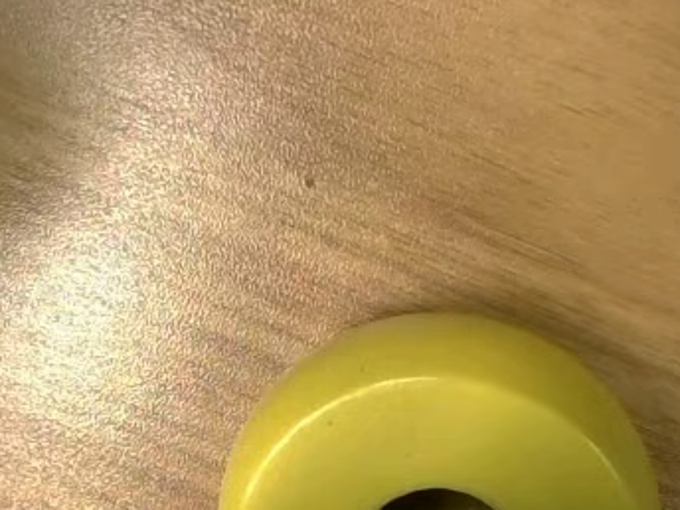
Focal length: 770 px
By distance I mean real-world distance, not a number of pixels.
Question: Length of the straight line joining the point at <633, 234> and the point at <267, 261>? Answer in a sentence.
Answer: Measured point to point, the point at <633, 234> and the point at <267, 261> are 0.043 meters apart.

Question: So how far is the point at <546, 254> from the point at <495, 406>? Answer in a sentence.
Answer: The estimated distance from the point at <495, 406> to the point at <546, 254> is 0.024 meters.

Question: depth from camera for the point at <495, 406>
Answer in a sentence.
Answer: From the viewpoint of this photo, the point at <495, 406> is 0.072 meters away.

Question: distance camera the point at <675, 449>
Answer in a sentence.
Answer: Along the camera's viewing axis, the point at <675, 449> is 0.089 meters out.

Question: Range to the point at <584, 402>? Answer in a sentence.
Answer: The point at <584, 402> lies at roughly 0.075 meters from the camera.

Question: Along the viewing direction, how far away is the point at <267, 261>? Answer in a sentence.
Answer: From the look of it, the point at <267, 261> is 0.095 meters from the camera.

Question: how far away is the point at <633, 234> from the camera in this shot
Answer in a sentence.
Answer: The estimated depth of the point at <633, 234> from the camera is 0.086 meters.

